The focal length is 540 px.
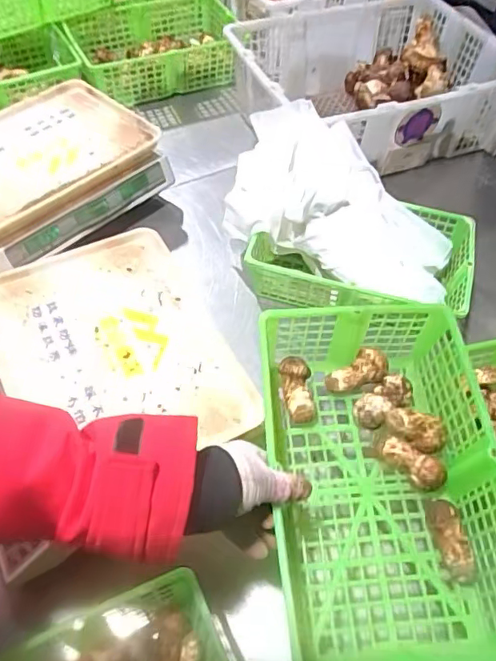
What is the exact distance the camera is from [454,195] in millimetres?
1075

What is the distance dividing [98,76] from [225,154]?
290 mm

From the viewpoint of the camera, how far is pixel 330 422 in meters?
0.605

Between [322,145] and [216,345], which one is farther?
[322,145]

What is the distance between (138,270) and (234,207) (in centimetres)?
20.6

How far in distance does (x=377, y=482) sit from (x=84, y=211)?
576 millimetres

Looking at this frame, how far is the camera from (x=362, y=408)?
0.580 meters

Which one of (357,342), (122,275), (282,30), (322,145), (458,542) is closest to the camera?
(458,542)

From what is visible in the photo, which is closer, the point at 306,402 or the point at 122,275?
the point at 306,402

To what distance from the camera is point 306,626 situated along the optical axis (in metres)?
0.498

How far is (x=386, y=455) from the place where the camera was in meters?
0.564

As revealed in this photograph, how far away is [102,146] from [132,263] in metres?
0.259

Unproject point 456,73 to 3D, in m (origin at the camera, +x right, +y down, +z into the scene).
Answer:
(0.478, -0.590, 1.214)

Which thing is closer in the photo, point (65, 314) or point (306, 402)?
point (306, 402)

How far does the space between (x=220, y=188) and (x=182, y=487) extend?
702 millimetres

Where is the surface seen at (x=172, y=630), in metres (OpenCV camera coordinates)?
(-0.074, 0.293, 0.527)

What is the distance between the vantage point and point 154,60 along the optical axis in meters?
1.072

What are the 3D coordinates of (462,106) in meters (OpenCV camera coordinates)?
(0.405, -0.423, 1.000)

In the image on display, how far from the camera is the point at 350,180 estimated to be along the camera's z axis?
2.540 ft

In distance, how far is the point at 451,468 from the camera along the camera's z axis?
21.85 inches

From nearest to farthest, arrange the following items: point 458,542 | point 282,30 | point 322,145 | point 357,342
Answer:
point 458,542
point 357,342
point 322,145
point 282,30

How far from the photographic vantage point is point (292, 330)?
59.4 cm

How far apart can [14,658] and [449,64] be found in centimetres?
129.5
